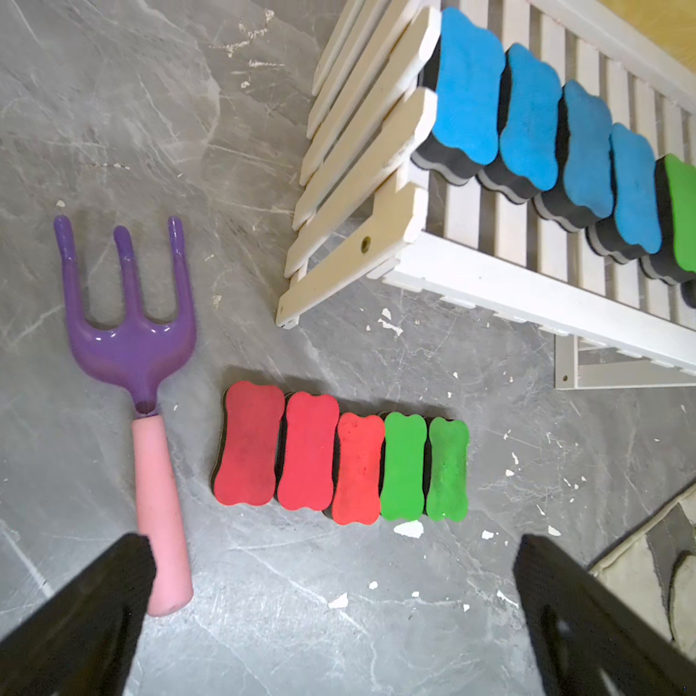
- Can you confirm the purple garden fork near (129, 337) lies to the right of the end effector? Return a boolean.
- False
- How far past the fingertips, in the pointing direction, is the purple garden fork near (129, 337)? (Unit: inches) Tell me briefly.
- 6.0 inches ahead.
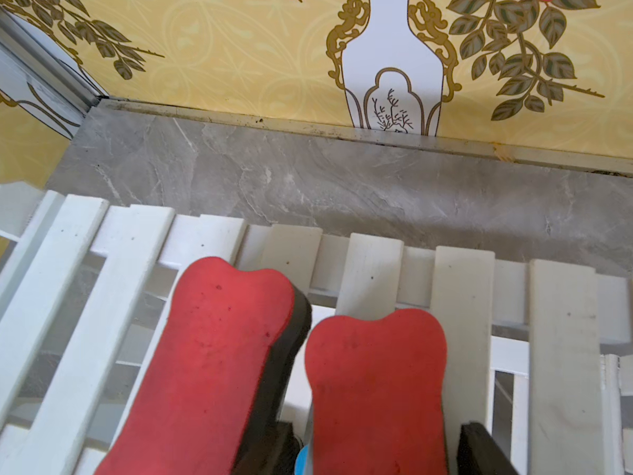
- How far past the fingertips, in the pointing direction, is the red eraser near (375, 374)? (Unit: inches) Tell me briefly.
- 0.2 inches ahead.
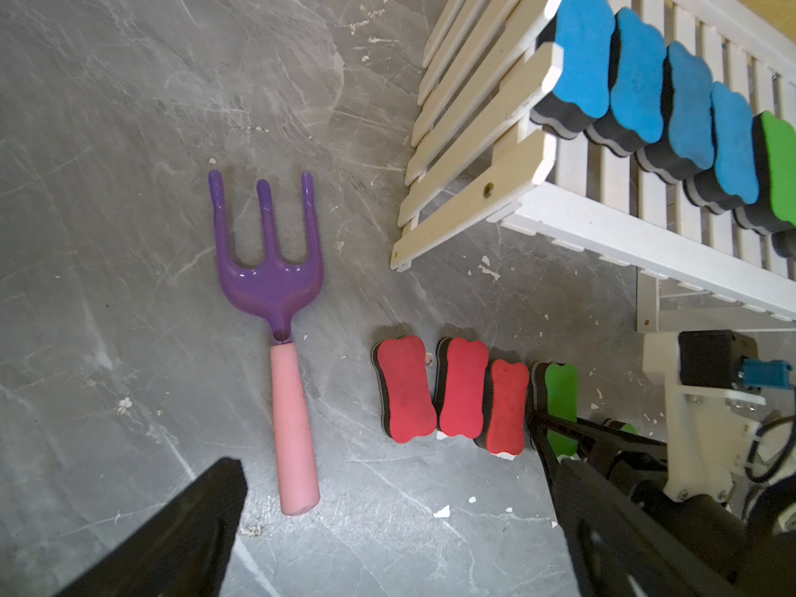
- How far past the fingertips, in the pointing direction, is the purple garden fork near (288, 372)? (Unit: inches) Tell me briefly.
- 4.6 inches ahead.
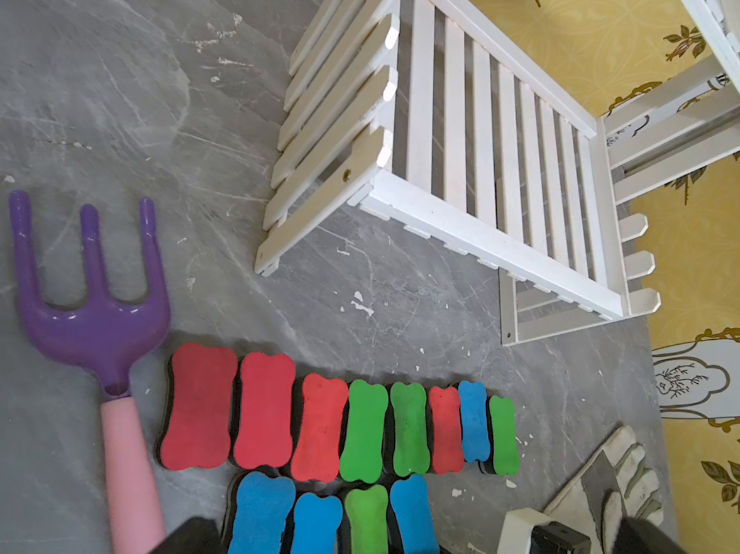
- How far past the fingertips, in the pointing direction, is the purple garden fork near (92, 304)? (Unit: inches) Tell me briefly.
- 6.3 inches ahead.
